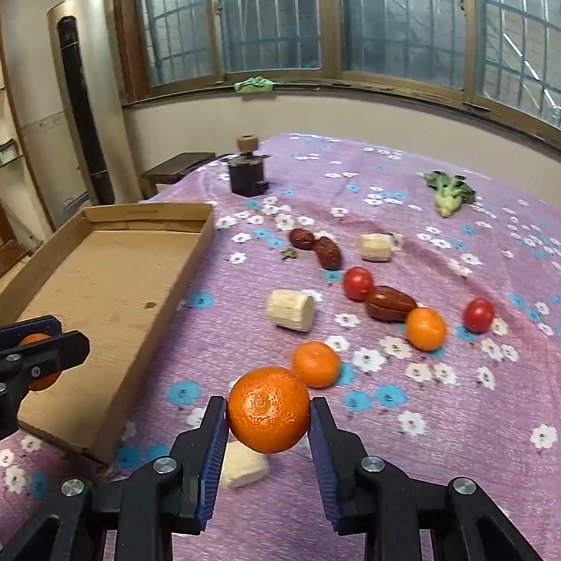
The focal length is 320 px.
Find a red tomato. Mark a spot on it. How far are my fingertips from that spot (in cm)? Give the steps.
Where the fingertips would meet: at (268, 411), depth ≈ 12.9 cm
Red tomato: at (358, 280), depth ≈ 26.7 cm
Ahead = object depth − fingertip depth = 26.7 − 12.9 = 13.8 cm
Right of the fingertips ≈ 8.0 cm
Down from the fingertips ≈ -7.6 cm
Straight-line distance = √(ahead² + right² + down²) = √(13.8² + 8.0² + (-7.6)²) = 17.7 cm
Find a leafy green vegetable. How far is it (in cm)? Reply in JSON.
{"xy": [454, 193], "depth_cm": 40.2}
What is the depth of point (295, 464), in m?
0.183
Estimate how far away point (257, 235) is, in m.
0.367
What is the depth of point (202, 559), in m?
0.141
